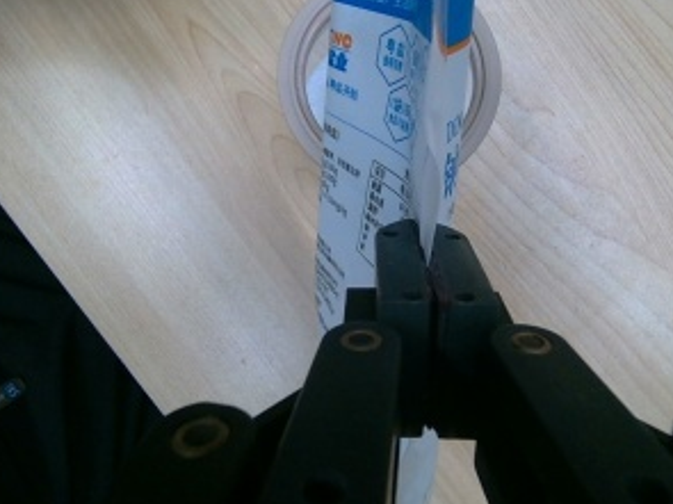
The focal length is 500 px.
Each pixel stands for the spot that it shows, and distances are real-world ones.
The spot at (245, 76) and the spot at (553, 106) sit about 166 millimetres from each other.
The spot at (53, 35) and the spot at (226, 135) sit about 106 millimetres from each other.
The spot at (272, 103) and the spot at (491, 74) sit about 131 millimetres from each other.
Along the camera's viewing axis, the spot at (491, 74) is 171 millimetres out.
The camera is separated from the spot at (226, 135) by 269 millimetres.
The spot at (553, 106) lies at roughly 259 millimetres from the camera.
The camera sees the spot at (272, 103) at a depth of 267 millimetres.
